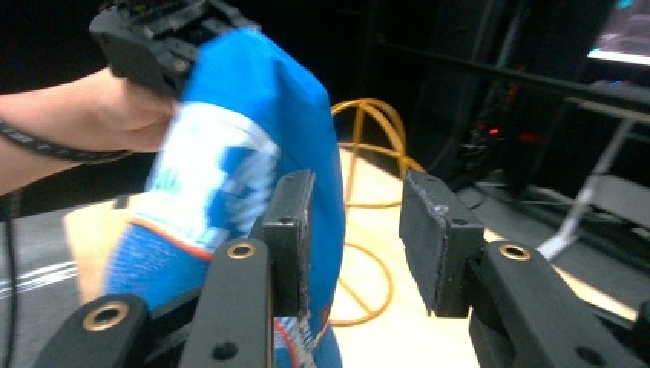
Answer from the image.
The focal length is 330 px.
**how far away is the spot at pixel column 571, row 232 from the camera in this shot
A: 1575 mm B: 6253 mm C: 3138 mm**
A

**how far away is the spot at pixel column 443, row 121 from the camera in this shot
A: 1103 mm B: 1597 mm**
B

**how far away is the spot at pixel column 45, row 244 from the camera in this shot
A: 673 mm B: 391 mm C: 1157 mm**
C

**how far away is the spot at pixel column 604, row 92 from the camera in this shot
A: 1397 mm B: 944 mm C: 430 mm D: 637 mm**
B

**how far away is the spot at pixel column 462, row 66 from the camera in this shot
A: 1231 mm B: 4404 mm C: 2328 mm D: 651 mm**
A

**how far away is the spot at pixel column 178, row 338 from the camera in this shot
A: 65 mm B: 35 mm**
A

